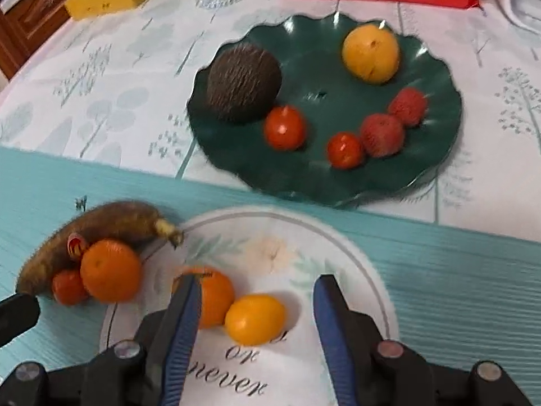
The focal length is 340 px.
Question: With the camera looking straight north, which compass direction, east or west, leads from the brown banana at pixel x=91, y=236 toward the tangerine at pixel x=215, y=297?
Answer: east

Question: If the small tomato at pixel x=69, y=287 is pushed straight away from the small yellow-orange fruit at pixel x=254, y=317, which way does the small tomato at pixel x=69, y=287 slide in the image, left or right?
Answer: left

Question: Assuming x increases rightward, does the brown banana at pixel x=91, y=236 have a larger x-coordinate than the image's centre pixel?
Answer: no

